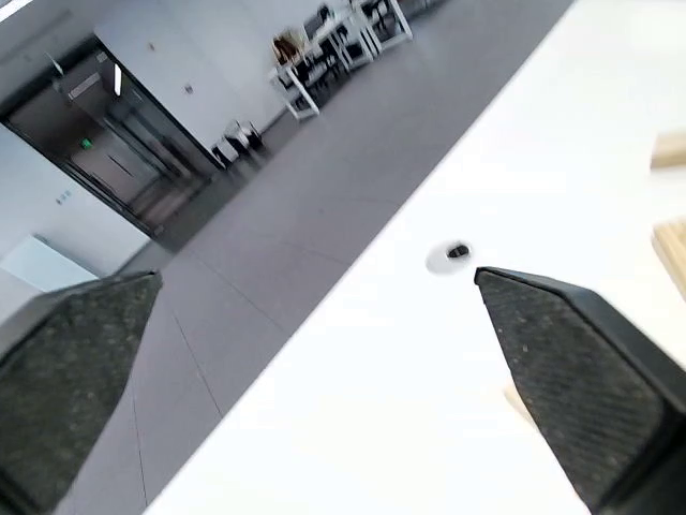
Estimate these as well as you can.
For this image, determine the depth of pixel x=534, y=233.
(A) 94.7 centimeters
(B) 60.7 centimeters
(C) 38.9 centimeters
C

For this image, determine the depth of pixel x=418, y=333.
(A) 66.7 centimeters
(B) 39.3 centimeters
B

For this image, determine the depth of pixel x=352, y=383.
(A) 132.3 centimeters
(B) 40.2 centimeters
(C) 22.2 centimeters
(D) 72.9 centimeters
B

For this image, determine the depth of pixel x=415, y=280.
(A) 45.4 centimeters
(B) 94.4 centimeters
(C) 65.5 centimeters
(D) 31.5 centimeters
A

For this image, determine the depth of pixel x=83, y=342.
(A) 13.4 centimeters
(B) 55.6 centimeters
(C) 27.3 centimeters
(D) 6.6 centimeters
D

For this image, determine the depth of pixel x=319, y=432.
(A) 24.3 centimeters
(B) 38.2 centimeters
B

